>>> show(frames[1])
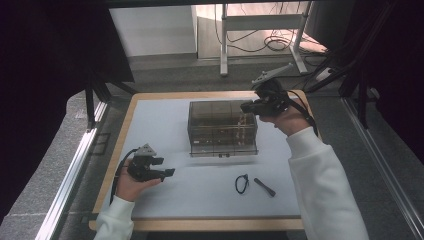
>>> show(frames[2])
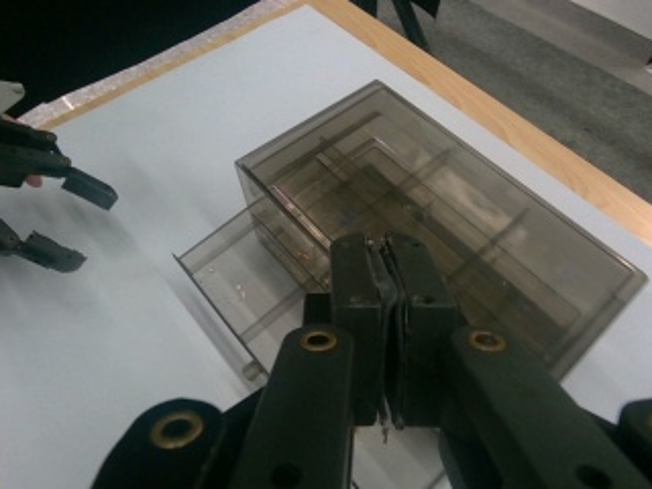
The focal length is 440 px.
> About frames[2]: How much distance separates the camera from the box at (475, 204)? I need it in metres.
around 0.296 m
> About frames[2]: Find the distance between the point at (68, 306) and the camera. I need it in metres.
around 0.371 m
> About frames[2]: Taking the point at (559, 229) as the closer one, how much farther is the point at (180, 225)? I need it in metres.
around 0.134 m
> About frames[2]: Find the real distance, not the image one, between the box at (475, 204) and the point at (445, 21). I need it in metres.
around 1.526 m
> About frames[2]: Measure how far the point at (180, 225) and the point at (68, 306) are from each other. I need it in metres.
around 0.112 m
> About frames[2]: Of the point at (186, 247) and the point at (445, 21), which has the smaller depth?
the point at (186, 247)
